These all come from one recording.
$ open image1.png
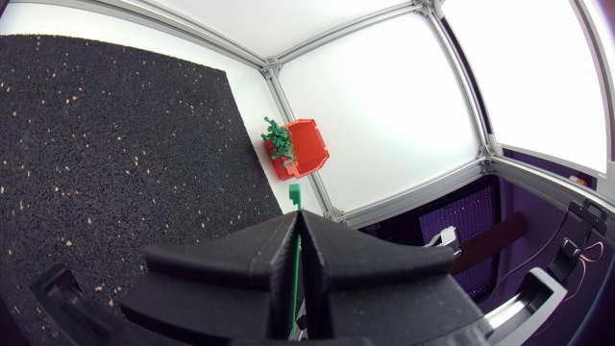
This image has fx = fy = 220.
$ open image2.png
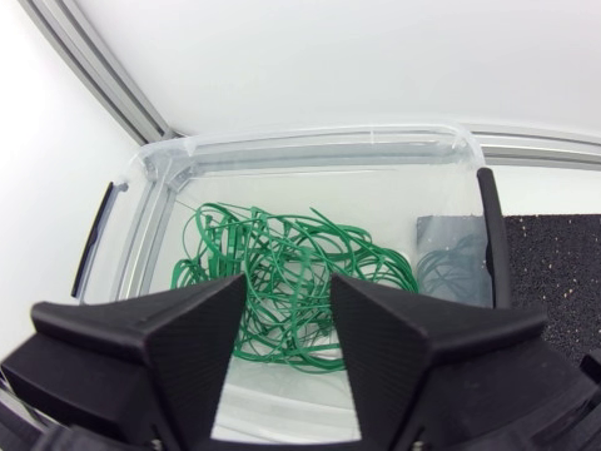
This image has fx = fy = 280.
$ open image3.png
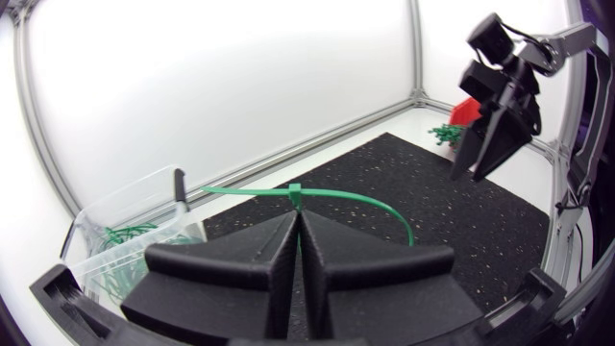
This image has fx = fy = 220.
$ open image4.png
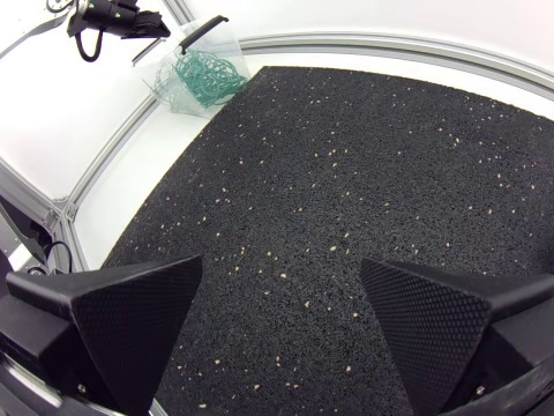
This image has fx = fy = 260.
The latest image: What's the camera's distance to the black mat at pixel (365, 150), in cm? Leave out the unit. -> 31.3
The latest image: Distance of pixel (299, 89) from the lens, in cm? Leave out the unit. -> 43.2
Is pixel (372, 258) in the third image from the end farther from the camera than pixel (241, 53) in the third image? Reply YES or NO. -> NO
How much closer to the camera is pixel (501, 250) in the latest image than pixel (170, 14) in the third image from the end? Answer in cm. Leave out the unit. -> 4.2
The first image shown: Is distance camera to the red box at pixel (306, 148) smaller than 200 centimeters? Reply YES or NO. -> YES
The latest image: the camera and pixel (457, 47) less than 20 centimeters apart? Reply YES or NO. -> NO
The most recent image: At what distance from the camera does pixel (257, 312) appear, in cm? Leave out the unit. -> 26.2
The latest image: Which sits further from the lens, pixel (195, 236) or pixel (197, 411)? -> pixel (195, 236)
